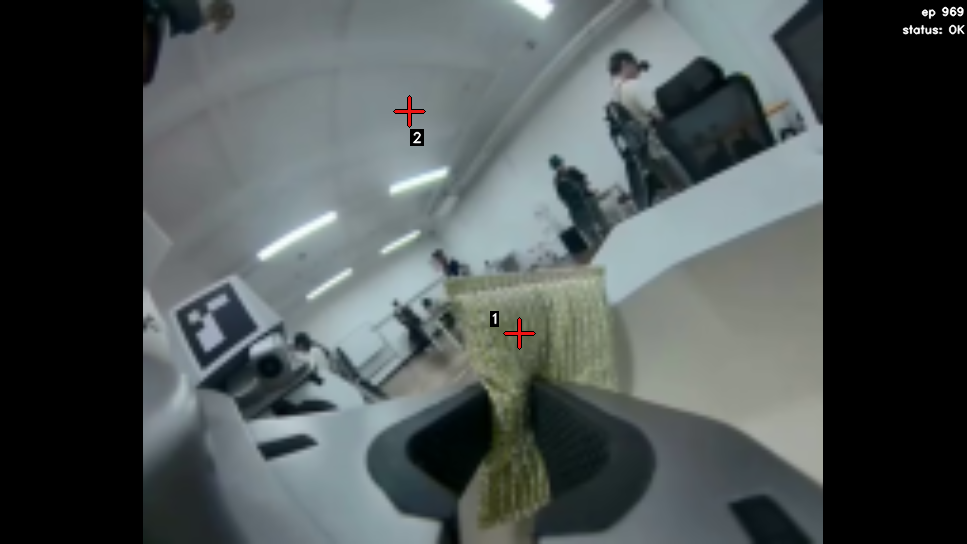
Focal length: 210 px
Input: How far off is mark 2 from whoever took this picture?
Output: 2808 millimetres
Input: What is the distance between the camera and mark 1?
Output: 98 millimetres
